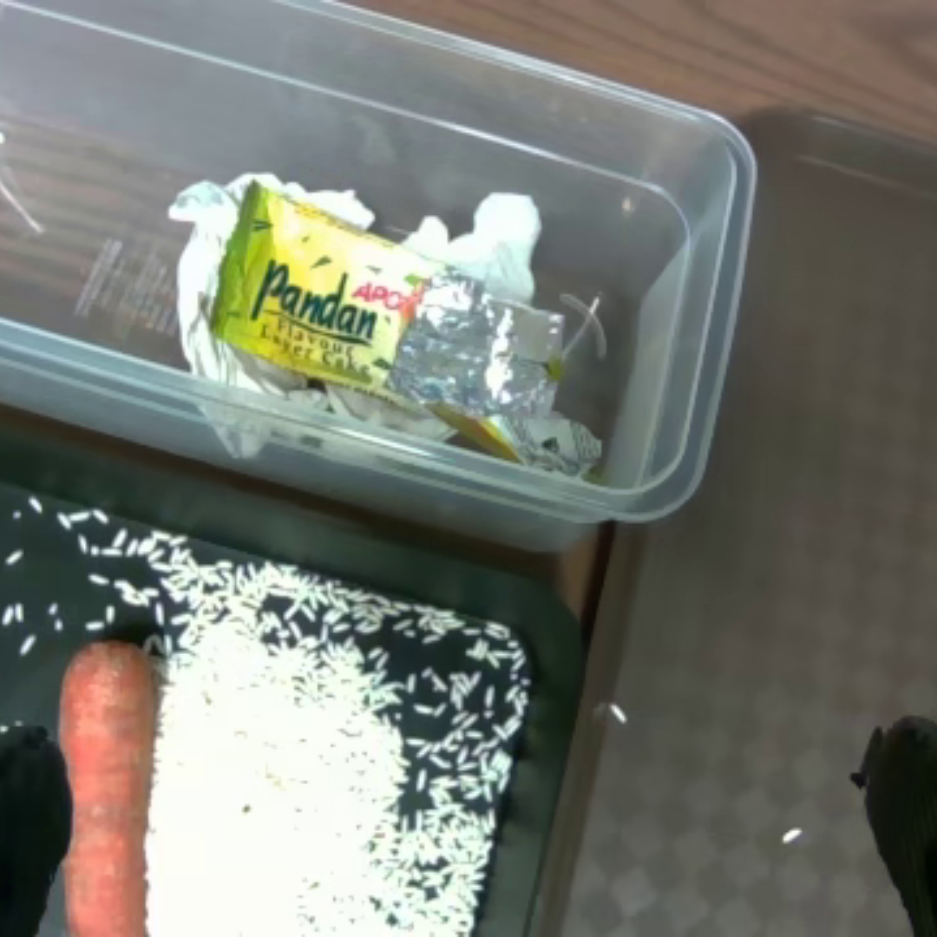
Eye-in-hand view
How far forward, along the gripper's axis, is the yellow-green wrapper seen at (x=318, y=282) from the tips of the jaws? roughly 21 centimeters
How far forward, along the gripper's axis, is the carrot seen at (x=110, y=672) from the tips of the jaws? roughly 13 centimeters
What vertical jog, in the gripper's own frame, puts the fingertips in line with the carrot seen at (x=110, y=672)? down by 10 centimeters
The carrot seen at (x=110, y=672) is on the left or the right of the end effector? left
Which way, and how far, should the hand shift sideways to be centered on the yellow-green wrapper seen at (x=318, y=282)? left by 5 centimeters
